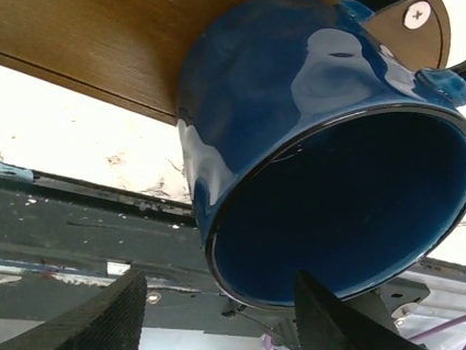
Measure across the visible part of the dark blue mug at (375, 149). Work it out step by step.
Actual size ≈ 10.0 cm
Edges: (343, 0), (402, 270)
Size in the image = √((402 − 343)² + (270 − 0)²) = 276 px
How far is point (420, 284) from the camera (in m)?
0.436
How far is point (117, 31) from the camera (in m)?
0.158
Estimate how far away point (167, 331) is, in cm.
38.1
